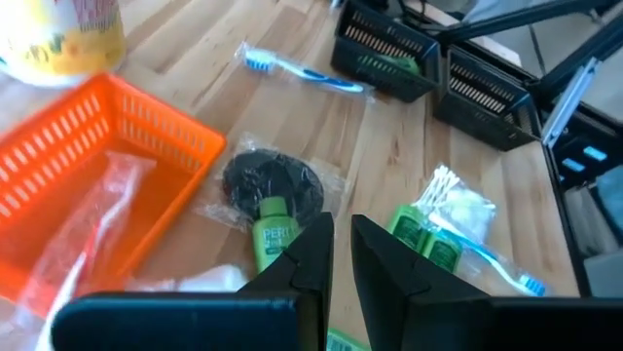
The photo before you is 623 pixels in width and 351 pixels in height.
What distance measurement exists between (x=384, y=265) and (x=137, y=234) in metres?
0.227

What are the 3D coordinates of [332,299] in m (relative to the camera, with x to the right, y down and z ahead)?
(0.016, 0.103, 0.268)

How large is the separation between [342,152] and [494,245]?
20.8 centimetres

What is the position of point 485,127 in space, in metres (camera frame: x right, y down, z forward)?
(0.245, -0.073, 0.448)

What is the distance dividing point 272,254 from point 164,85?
0.213 m

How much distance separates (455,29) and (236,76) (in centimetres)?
39.4

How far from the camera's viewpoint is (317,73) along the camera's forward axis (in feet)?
1.327

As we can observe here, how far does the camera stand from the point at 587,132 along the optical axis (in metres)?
0.595

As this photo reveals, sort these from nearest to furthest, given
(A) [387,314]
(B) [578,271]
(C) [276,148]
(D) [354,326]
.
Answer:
1. (A) [387,314]
2. (D) [354,326]
3. (C) [276,148]
4. (B) [578,271]

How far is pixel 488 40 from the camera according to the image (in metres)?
0.652

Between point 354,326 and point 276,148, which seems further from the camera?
point 276,148

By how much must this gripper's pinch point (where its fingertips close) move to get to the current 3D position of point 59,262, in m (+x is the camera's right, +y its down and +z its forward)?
(-0.147, 0.027, 0.059)

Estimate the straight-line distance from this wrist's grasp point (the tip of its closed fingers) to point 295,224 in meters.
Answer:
0.162

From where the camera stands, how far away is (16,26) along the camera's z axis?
0.754ft

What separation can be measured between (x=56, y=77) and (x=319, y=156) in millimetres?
250

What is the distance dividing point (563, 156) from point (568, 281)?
1.229 feet

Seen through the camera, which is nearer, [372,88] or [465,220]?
[465,220]

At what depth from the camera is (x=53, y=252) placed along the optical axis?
0.171m

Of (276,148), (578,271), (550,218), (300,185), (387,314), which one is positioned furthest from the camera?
(550,218)

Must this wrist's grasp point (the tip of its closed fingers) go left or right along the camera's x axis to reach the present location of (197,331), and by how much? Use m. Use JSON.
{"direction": "left", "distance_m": 0.023}

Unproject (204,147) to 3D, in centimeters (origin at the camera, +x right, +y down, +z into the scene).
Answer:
(-8.8, -2.5, 25.5)

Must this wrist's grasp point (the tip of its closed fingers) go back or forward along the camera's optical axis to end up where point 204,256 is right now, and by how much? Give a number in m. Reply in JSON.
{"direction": "forward", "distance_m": 0.141}

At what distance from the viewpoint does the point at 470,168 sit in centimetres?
42.6

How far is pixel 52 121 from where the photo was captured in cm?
21.6

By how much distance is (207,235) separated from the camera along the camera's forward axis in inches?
10.25

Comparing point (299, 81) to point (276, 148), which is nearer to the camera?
point (276, 148)

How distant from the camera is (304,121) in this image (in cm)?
36.5
